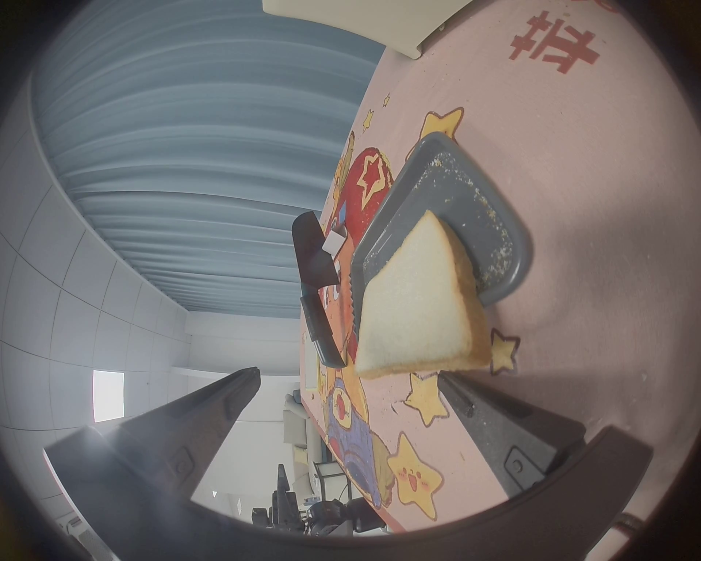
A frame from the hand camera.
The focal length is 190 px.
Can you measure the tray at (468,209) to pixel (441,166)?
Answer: 1.5 inches
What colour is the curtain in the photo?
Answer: The curtain is blue.
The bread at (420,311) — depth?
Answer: 3.1 inches
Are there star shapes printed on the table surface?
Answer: Yes, there are several stars printed on it.
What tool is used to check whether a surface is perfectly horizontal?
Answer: A spirit level
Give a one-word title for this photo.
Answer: Bread
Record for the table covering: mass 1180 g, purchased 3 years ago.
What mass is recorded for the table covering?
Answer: The recorded mass of the table covering is 1180 g.
